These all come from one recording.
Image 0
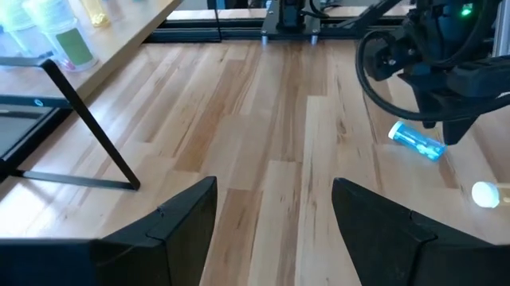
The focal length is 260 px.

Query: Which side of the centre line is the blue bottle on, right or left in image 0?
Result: Right.
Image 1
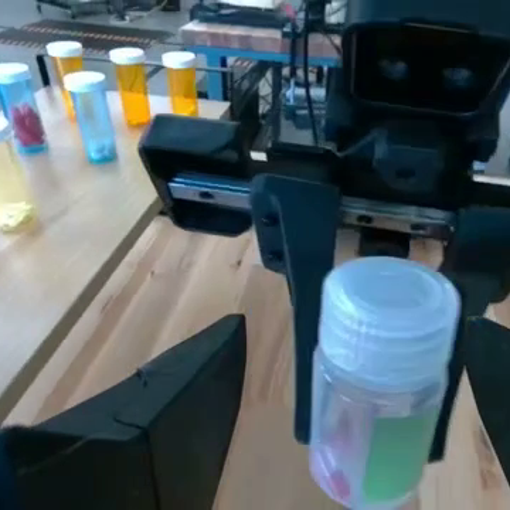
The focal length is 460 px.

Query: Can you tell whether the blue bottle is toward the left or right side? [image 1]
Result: Left.
